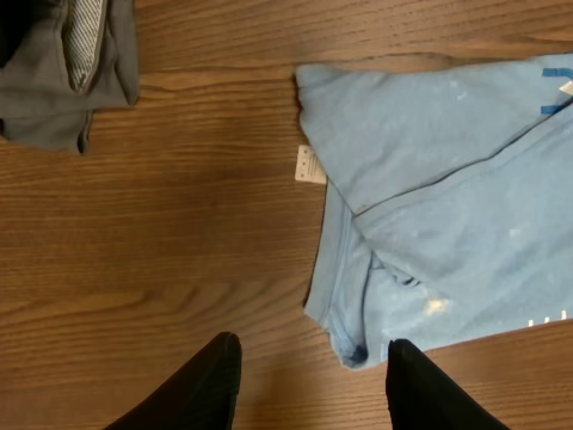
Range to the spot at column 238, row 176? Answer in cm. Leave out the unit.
29
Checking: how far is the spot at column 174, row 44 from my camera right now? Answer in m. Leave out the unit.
0.27
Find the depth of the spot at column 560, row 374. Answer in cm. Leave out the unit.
33
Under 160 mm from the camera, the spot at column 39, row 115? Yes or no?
No
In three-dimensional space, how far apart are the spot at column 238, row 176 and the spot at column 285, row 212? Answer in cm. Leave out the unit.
4
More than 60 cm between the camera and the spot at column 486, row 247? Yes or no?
No
